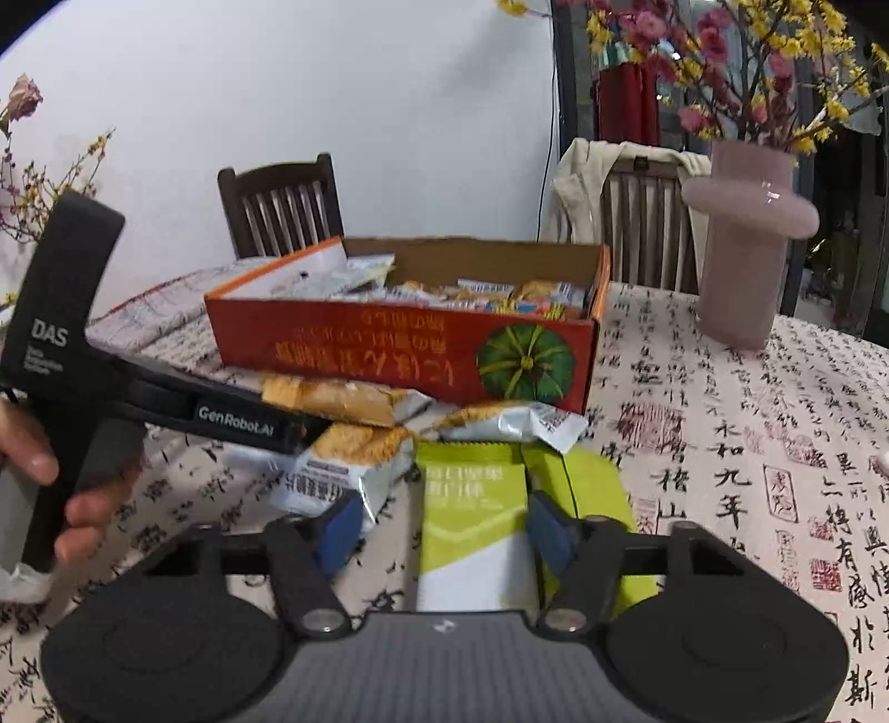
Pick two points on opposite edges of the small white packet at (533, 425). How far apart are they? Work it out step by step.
Actual span ≈ 7.0 cm
Endpoints: (447, 416), (583, 431)
Span in pixels = √((583 - 447)² + (431 - 416)²) = 137 px
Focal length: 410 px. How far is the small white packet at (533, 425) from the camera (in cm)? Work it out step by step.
Depth = focal length × actual span / span in pixels = 410 × 7.0 / 137 = 20.9 cm
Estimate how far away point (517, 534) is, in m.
0.153
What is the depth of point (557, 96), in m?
1.338
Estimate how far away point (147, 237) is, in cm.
66.3
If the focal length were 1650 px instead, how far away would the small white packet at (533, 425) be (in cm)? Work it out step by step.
Depth = focal length × actual span / span in pixels = 1650 × 7.0 / 137 = 84.3 cm
